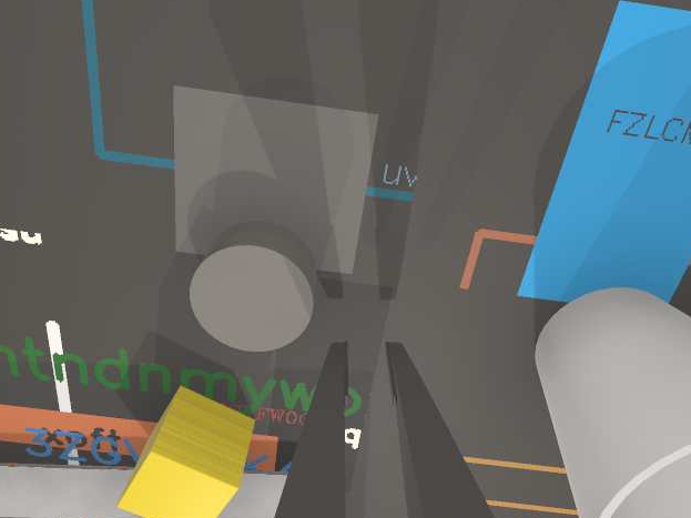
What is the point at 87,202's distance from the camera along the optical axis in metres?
0.189

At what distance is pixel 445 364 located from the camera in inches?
8.70

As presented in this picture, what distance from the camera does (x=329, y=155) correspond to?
0.180 metres

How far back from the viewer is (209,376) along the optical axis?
0.225 m

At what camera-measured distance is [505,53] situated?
0.540 feet

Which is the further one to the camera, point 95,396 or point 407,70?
point 95,396

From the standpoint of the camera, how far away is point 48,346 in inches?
8.62

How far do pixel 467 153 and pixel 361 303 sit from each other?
73 mm

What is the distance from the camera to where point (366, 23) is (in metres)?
0.161

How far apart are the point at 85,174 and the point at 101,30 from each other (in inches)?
2.03

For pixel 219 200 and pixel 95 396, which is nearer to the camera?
pixel 219 200

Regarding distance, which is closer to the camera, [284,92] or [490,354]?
[284,92]

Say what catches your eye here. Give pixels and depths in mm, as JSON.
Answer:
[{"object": "cup", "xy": [640, 419], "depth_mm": 139}, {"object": "cube", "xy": [190, 464], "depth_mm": 198}, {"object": "cylinder", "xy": [255, 287], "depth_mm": 179}]

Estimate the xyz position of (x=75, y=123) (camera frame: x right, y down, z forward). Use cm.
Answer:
(-9.6, -4.8, 17.6)

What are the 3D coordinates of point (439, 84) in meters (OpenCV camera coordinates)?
(0.032, -0.059, 0.169)

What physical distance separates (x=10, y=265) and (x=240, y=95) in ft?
0.398

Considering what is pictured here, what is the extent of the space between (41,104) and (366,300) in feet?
0.461

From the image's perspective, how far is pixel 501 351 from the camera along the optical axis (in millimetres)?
217
